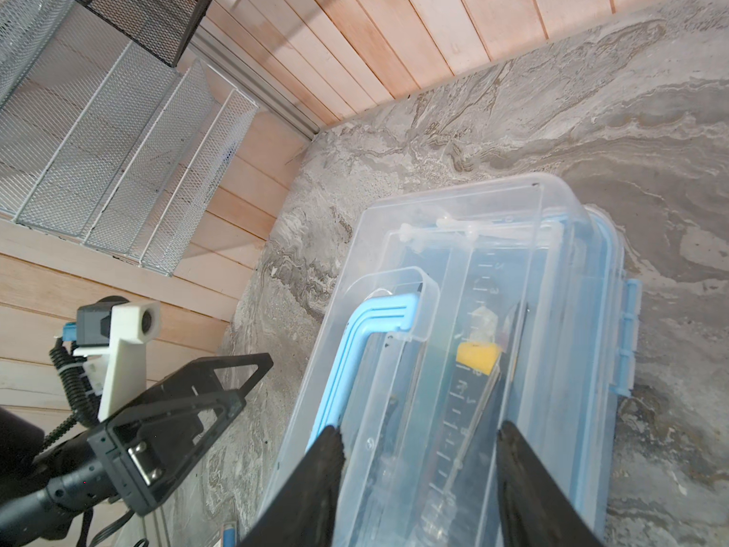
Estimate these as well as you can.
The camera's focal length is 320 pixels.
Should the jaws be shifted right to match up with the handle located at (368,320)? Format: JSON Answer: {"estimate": false}
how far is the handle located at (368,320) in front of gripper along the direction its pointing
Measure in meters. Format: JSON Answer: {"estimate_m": 0.076}
